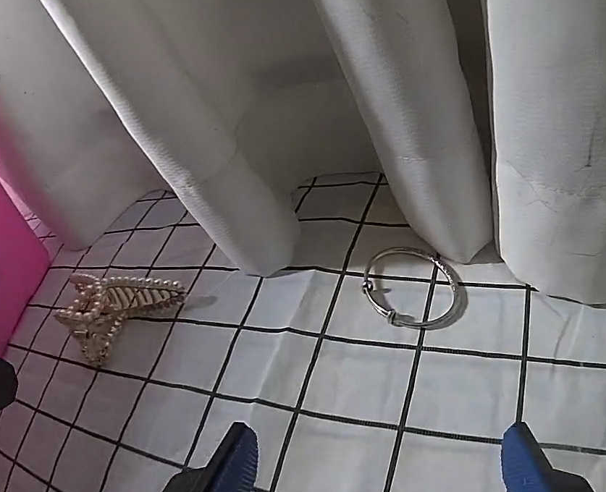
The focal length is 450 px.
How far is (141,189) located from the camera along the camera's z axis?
0.372 meters

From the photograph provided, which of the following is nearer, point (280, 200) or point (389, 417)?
point (389, 417)

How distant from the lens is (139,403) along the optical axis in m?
0.217

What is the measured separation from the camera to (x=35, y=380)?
10.37 inches

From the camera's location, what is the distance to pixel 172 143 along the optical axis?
0.195m

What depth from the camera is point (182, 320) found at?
0.248m

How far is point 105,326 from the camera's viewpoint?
0.252 metres

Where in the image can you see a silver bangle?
(413,287)

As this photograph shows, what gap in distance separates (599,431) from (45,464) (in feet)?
0.943

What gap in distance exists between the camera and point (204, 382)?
0.212 meters

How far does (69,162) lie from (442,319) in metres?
0.303

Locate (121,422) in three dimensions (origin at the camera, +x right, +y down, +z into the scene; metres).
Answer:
(-0.101, 0.089, 0.212)

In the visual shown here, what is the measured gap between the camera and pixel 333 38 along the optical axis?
15.6cm

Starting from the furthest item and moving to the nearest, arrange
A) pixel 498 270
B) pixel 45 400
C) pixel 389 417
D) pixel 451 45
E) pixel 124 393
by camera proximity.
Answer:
1. pixel 45 400
2. pixel 124 393
3. pixel 498 270
4. pixel 389 417
5. pixel 451 45

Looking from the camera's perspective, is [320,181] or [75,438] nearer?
[75,438]

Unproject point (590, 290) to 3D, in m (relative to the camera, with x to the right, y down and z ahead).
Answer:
(0.123, 0.015, 0.164)

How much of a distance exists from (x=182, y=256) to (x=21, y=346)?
158 millimetres

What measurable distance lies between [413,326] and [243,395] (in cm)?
8.5
